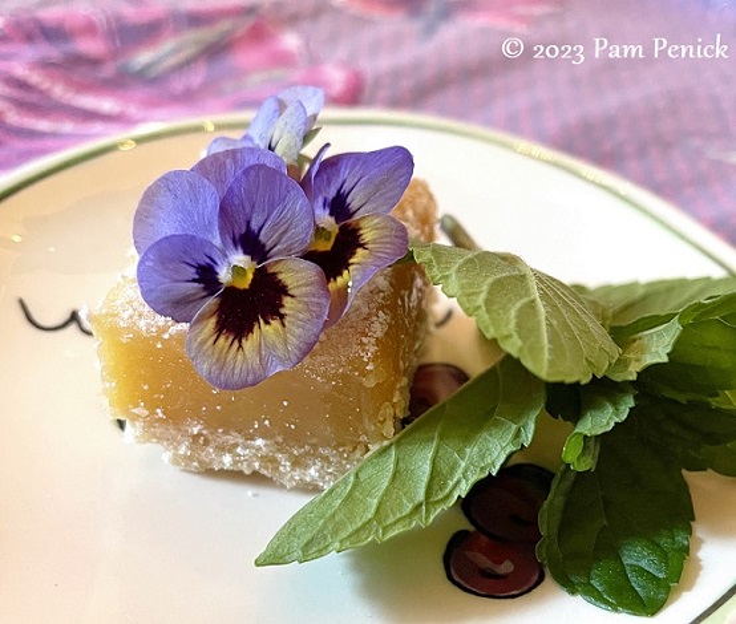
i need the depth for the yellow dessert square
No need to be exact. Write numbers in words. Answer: seventeen centimetres
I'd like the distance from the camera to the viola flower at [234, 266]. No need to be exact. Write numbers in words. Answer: seventeen centimetres
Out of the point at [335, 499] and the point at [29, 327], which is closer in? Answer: the point at [335, 499]
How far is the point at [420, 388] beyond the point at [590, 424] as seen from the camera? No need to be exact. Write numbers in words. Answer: three centimetres
